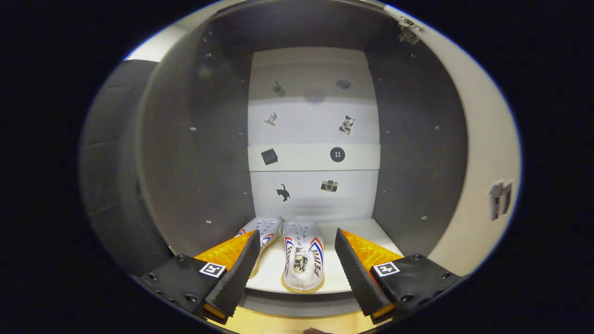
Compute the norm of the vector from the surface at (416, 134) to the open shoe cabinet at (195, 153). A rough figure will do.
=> 36 cm.
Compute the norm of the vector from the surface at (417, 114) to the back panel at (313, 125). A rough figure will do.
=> 24 cm.
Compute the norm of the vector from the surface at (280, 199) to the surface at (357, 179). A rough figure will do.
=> 21 cm.
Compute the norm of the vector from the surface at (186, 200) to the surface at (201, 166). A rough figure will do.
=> 6 cm.
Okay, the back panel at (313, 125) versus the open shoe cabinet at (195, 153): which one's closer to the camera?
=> The open shoe cabinet.
